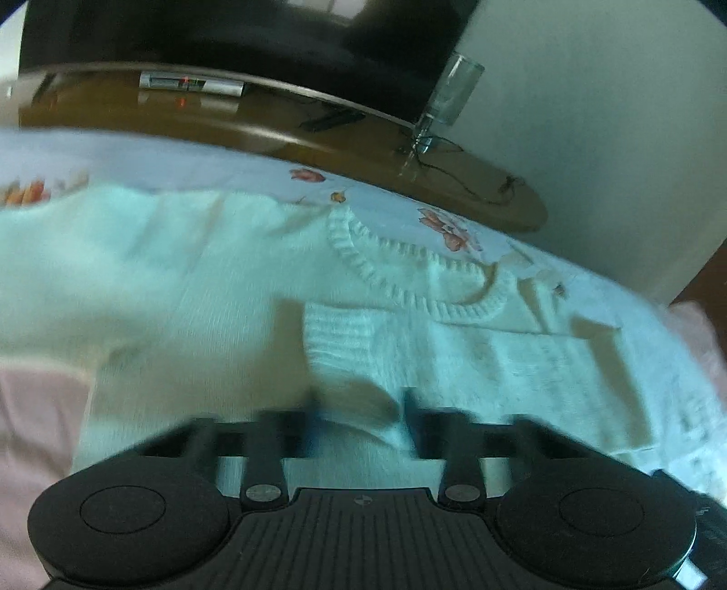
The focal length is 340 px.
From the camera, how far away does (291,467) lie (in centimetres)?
12.0

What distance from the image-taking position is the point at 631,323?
1.256 feet

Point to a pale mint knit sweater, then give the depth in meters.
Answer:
(205, 291), 0.158 meters

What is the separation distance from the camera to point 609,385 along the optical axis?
242 millimetres

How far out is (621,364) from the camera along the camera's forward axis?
0.825ft

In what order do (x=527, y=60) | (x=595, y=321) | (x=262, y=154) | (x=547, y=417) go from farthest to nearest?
(x=527, y=60) → (x=262, y=154) → (x=595, y=321) → (x=547, y=417)

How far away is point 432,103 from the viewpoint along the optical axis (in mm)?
723

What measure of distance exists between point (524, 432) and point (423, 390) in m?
0.086

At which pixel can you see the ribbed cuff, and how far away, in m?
(346,336), 0.174 m

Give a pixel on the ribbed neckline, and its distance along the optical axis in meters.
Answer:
(409, 282), 0.228 meters

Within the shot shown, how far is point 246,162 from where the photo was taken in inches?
10.56

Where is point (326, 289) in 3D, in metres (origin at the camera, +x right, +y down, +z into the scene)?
(-0.021, -0.013, 0.192)

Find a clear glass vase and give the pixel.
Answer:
(448, 98)

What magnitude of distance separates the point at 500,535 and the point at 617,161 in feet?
4.351

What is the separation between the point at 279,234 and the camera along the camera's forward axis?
0.689 ft

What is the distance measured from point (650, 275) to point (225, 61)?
6.093 feet

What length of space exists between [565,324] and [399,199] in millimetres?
199

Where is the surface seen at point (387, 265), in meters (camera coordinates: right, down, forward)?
(0.017, -0.033, 0.233)

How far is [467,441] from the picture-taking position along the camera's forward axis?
82mm

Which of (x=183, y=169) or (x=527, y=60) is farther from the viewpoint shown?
(x=527, y=60)

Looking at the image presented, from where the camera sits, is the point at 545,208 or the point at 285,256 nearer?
the point at 285,256
